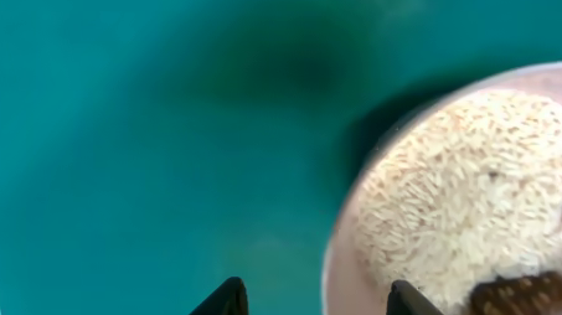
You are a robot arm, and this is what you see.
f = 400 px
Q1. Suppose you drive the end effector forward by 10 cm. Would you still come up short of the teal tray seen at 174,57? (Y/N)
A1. N

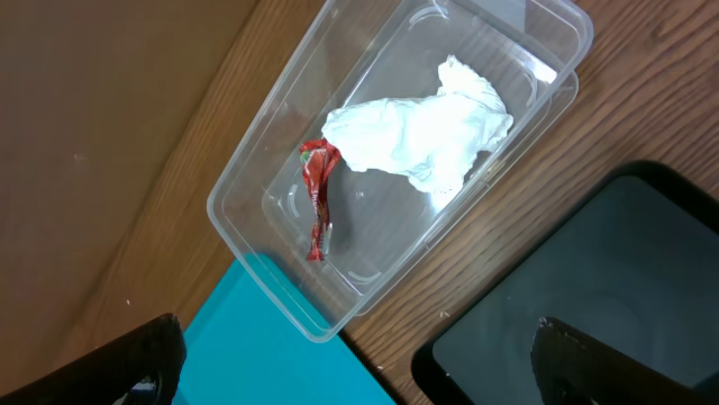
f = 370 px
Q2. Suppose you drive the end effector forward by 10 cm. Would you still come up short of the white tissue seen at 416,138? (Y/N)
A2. Y

